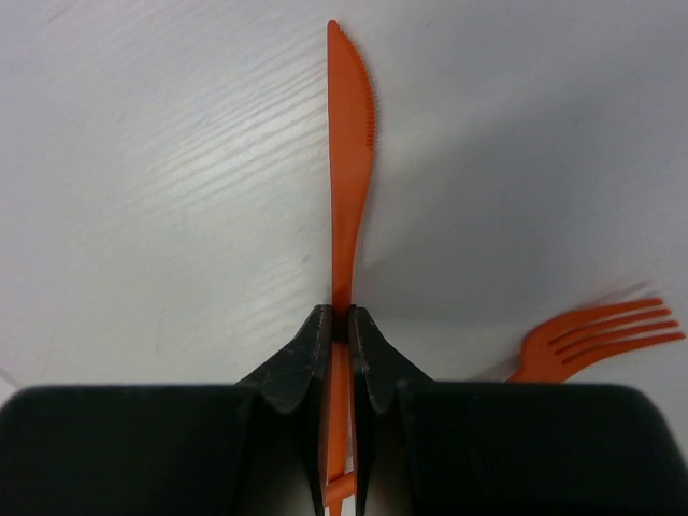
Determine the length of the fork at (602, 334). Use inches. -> I'd guess 2.0 in.
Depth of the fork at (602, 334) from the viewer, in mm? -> Estimated at 142 mm.
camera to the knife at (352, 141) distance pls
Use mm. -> I'd say 126 mm.
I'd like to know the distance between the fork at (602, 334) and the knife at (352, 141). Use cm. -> roughly 10.6 cm
